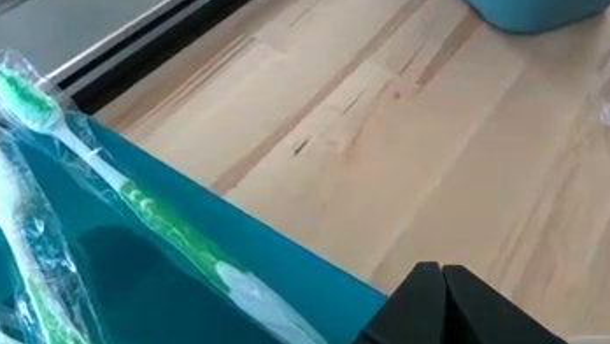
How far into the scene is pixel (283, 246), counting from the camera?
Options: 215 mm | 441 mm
215 mm
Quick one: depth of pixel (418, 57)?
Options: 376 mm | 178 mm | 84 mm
376 mm
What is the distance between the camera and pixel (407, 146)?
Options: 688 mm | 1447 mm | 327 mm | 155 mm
327 mm
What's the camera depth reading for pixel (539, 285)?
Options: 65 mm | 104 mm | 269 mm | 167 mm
269 mm
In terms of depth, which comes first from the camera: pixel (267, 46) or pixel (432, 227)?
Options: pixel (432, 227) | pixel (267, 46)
pixel (432, 227)
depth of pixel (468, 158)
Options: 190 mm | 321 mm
321 mm
